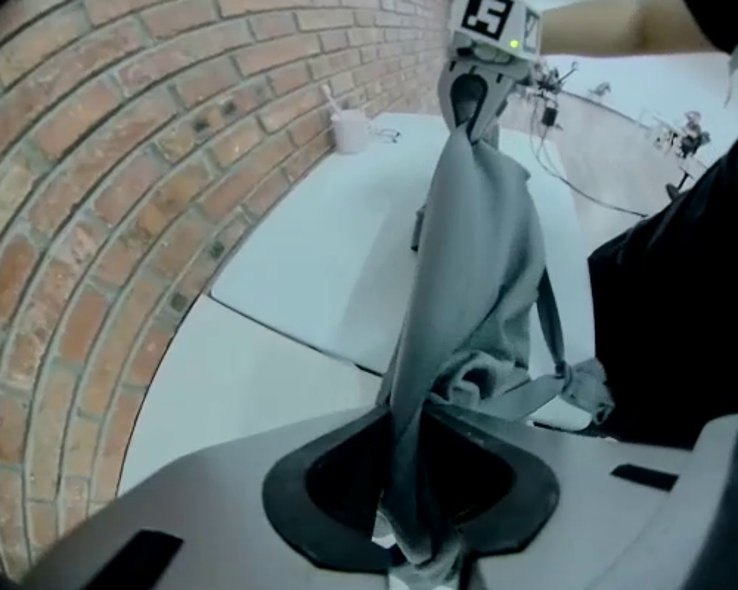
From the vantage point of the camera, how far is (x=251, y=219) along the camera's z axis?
41.4 centimetres

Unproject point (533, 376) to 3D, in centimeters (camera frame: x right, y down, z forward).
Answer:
(19.5, 10.0, 21.3)

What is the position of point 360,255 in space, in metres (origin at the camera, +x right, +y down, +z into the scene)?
(-0.013, -0.062, 0.347)

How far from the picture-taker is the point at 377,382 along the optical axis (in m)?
0.24

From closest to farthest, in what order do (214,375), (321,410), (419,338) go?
(419,338) → (321,410) → (214,375)

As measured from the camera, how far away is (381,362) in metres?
0.26

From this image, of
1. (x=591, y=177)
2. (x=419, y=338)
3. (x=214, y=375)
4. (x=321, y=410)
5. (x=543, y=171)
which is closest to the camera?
(x=419, y=338)

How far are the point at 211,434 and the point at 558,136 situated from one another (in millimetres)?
4269

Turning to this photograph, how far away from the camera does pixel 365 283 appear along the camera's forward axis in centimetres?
32.0

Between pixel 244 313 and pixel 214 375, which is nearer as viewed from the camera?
pixel 214 375

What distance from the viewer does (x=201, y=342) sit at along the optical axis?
12.21 inches

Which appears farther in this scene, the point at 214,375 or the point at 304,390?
the point at 214,375

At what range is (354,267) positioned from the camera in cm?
33.8

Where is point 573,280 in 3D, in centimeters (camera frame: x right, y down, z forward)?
(31.7, -2.5, 26.1)

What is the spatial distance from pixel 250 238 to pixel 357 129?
0.36 metres

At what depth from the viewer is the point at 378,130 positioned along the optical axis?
1.943 feet

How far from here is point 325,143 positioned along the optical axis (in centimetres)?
51.7

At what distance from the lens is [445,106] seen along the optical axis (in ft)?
0.77

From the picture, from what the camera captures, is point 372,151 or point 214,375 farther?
point 372,151

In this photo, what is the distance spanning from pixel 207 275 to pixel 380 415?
1.347 feet

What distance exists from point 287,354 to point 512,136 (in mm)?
825

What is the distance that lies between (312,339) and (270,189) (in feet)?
1.11

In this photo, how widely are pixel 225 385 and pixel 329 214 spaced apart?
13.03 inches
